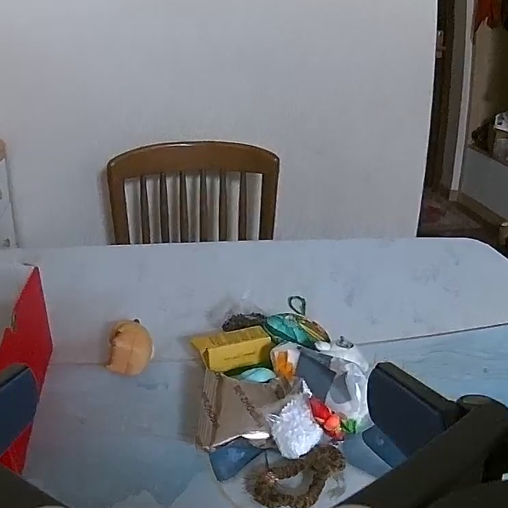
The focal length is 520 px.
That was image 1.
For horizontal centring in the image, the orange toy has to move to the right.
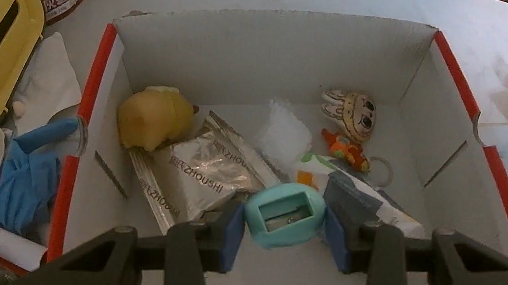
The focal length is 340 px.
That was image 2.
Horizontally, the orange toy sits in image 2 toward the right.
